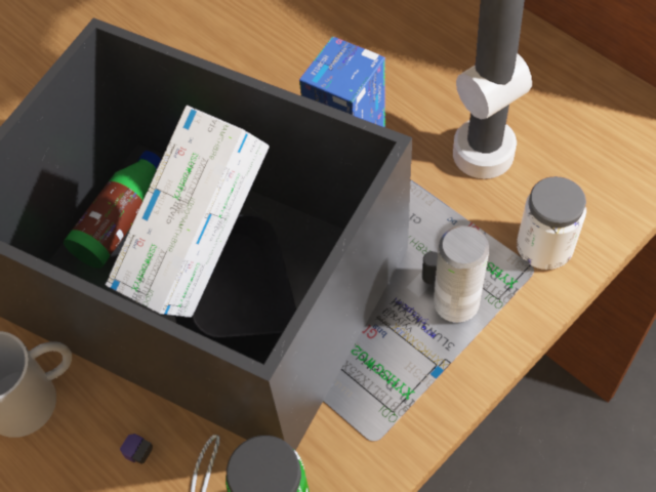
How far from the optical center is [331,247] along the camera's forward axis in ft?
3.866

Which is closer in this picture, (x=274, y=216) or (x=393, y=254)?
(x=393, y=254)

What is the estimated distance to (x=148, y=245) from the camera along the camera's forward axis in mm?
972

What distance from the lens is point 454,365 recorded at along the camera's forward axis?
3.594 ft

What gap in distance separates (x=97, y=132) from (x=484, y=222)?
48.7cm

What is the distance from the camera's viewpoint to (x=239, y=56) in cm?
135.3

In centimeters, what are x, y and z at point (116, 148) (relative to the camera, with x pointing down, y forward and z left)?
(-12.5, 123.0, 27.0)

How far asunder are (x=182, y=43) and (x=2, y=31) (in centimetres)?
27.0

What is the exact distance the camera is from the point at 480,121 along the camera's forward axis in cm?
115.4

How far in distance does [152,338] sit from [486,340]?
397 millimetres

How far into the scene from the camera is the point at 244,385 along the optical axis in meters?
0.903

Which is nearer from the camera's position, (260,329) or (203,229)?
(203,229)

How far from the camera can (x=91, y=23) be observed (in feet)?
3.590

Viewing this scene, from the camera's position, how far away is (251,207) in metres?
1.215

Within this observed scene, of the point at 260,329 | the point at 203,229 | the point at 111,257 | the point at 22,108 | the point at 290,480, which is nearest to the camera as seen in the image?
the point at 290,480

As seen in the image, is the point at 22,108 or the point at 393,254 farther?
the point at 393,254

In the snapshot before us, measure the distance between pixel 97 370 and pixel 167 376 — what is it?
0.476ft

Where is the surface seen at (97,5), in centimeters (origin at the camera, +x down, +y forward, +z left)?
(-35.4, 141.8, 33.9)

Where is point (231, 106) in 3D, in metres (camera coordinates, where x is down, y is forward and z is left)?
(-0.158, 1.086, 0.109)

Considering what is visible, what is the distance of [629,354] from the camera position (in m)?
1.798

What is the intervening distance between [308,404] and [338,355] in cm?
7.1

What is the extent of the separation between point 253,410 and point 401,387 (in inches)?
7.94

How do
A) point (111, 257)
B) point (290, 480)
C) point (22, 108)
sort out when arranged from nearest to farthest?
point (290, 480) < point (22, 108) < point (111, 257)
